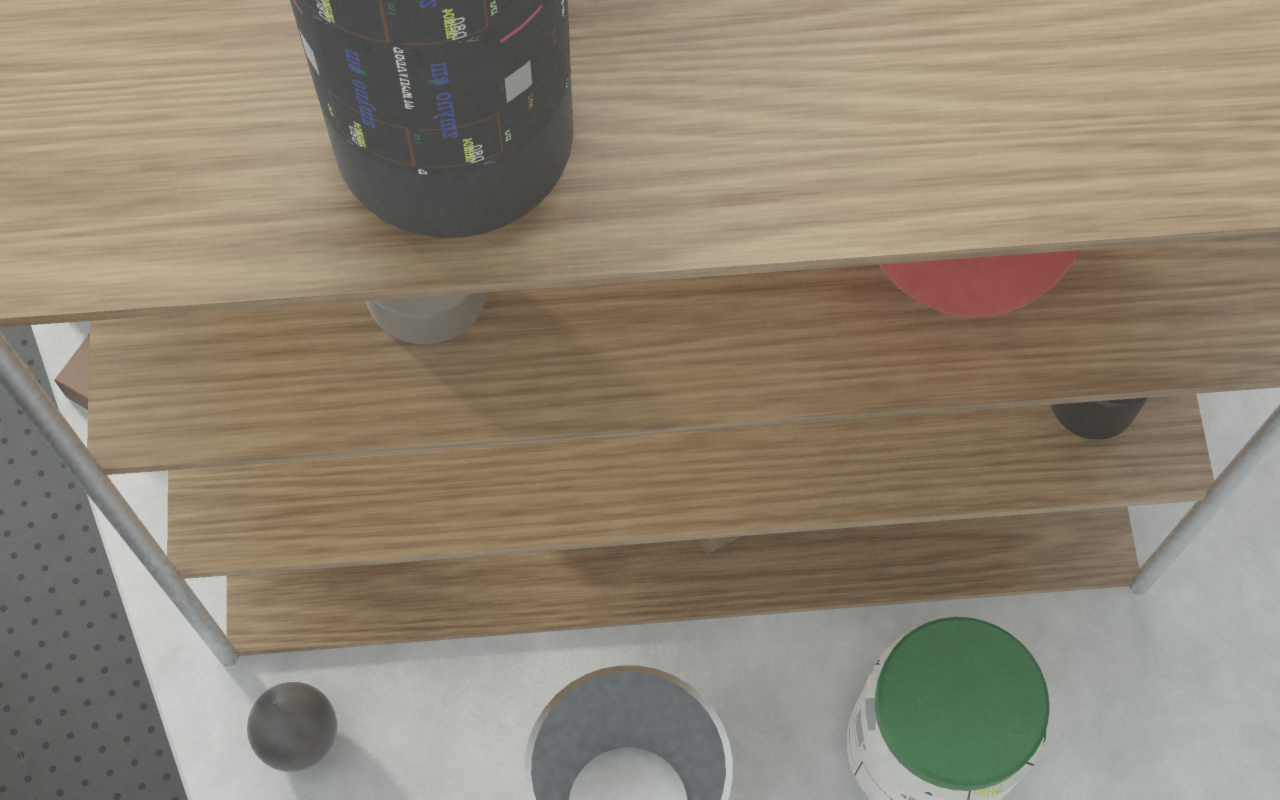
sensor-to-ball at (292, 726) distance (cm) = 89.8
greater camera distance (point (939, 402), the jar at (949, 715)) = jar at (949, 715)
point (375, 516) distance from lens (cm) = 83.5
